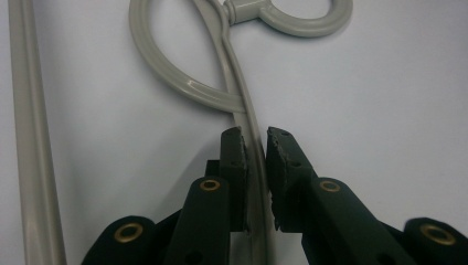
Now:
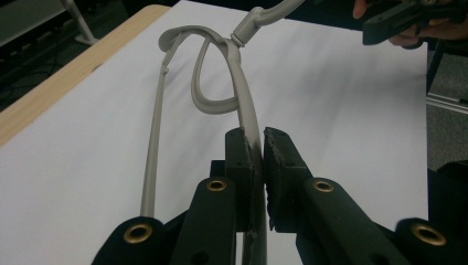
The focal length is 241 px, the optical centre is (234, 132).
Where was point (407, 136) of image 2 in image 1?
out of view
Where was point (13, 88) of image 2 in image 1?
out of view
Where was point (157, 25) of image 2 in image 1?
out of view
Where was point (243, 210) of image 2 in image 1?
on the gripper
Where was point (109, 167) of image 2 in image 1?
[83, 65]
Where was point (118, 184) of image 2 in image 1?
[99, 104]
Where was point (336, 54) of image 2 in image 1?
out of view
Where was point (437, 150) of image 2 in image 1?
out of view
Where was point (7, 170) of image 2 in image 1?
out of view
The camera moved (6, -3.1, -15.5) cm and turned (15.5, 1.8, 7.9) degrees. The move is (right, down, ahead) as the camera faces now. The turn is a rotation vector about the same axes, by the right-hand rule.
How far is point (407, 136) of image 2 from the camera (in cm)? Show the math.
Same point in image 1: out of view, so can't triangulate
Estimated depth ≈ 30.4 cm
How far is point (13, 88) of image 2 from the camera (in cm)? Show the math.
Same point in image 1: out of view, so can't triangulate
Estimated depth ≈ 146.6 cm
